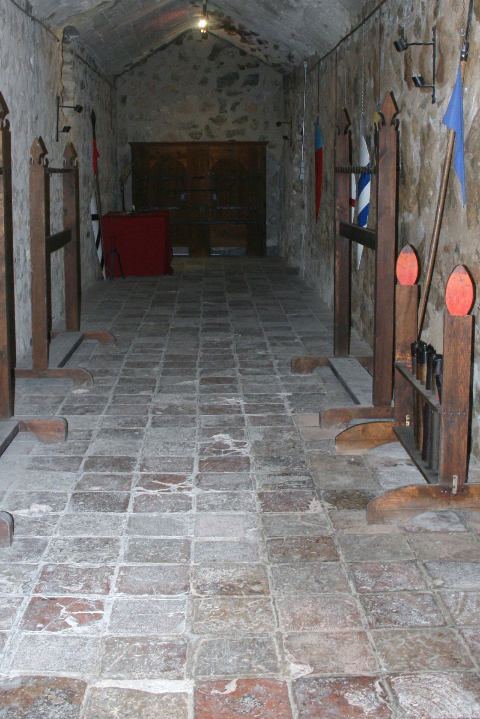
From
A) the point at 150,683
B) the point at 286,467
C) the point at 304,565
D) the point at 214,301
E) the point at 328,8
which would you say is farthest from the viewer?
the point at 214,301

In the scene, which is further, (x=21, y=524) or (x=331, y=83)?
(x=331, y=83)

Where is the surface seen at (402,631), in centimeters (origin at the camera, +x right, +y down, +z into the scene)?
(44, 73, 239)

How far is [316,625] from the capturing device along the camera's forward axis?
241cm

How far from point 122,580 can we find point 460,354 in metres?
1.35

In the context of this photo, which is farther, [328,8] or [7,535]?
[328,8]

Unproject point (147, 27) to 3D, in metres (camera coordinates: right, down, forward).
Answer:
(-1.04, -3.73, 9.21)

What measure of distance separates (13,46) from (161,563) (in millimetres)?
3957

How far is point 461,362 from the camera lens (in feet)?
9.72

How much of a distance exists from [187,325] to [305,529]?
3.82 meters

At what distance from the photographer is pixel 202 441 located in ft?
13.1

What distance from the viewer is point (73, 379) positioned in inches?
192

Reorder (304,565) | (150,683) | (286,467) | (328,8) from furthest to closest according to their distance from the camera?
(328,8) > (286,467) > (304,565) > (150,683)

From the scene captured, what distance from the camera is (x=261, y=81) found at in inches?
453

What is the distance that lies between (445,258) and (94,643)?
2434 mm

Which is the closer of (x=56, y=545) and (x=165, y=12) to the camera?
(x=56, y=545)

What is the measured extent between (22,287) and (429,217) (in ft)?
9.09

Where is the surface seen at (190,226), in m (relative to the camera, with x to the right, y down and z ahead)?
(-0.69, -1.87, 11.76)

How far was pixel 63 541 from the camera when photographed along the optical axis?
2.94 m

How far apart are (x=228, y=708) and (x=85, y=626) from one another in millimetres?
542

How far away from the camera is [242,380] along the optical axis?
198 inches

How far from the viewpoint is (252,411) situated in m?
4.43

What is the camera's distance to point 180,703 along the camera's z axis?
2.07m
